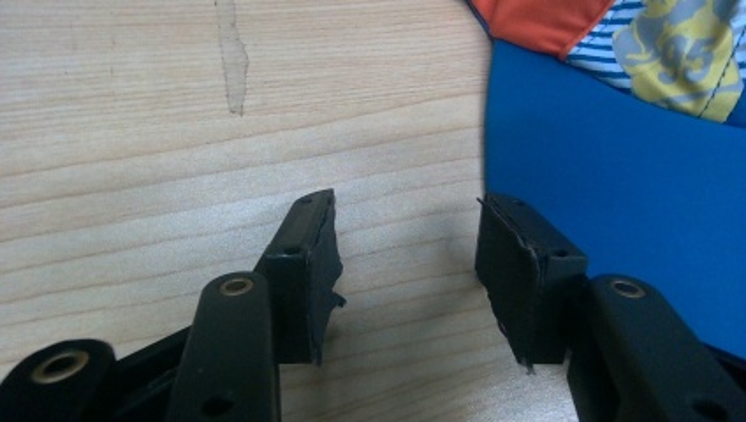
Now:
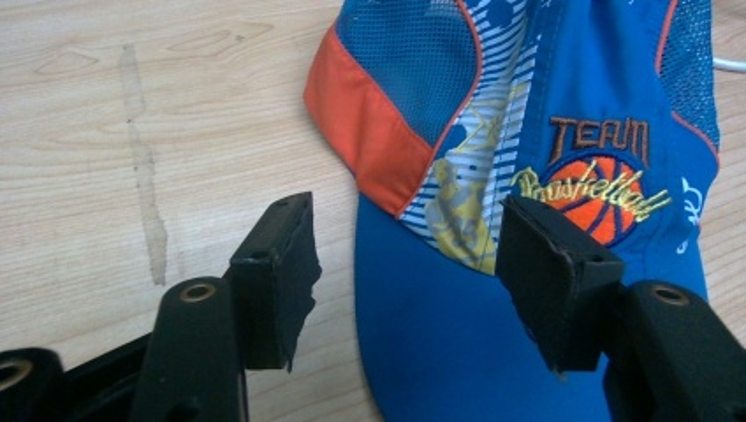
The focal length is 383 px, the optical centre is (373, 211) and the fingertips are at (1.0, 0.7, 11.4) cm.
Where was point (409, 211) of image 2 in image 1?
[585, 44]
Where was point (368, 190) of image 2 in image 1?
[514, 33]
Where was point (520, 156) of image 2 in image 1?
out of view
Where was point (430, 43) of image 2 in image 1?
out of view
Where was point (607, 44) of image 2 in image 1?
out of view
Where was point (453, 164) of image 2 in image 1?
out of view
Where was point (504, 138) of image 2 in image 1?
out of view
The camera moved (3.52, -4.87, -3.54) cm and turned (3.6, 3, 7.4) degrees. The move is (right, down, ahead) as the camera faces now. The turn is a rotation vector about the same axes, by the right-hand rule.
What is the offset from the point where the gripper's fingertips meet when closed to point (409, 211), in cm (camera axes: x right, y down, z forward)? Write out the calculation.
Same point in image 1: (585, 44)
Lens distortion: small
Without the rotation = (585, 44) rotated by (-3.6, -3, -7.4) degrees = (534, 53)
Parallax in y = 53 − 211 = -158 px
Pixels from centre = 53 − 211 = -158 px
Depth = (focal length × move down − pixels from centre × move ahead) / parallax = (383 × (-4.87) − (-158) × (-3.54)) / (-158) = (-1865.21 − 559.32) / (-158) = -2424.53 / (-158) = 15.3 cm
Right of the camera = (x − centre x) × depth / focal length = (409 − 373) × 15.3 / 383 = 1.4 cm
Down from the camera = (y − centre y) × depth / focal length = (211 − 211) × 15.3 / 383 = 0.0 cm
Offset = (right, down, depth) − fingertips = (1.4, 0.0, 15.3) − (1.0, 0.7, 11.4) = (0.4, -0.7, 3.9) cm
Would closing now pinch that exact spot? no
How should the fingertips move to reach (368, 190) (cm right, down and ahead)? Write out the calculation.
Same point in image 1: (514, 33)
Lens distortion: small
Without the rotation = (514, 33) rotated by (-3.6, -3, -7.4) degrees = (467, 49)
Parallax in y = 49 − 190 = -141 px
Pixels from centre = 49 − 211 = -162 px
Depth = (focal length × move down − pixels from centre × move ahead) / parallax = (383 × (-4.87) − (-162) × (-3.54)) / (-141) = (-1865.21 − 573.48) / (-141) = -2438.69 / (-141) = 17.3 cm
Right of the camera = (x − centre x) × depth / focal length = (368 − 373) × 17.3 / 383 = -0.2 cm
Down from the camera = (y − centre y) × depth / focal length = (190 − 211) × 17.3 / 383 = -0.9 cm
Offset = (right, down, depth) − fingertips = (-0.2, -0.9, 17.3) − (1.0, 0.7, 11.4) = (-1.2, -1.6, 5.9) cm
Would closing now pinch that exact spot? no
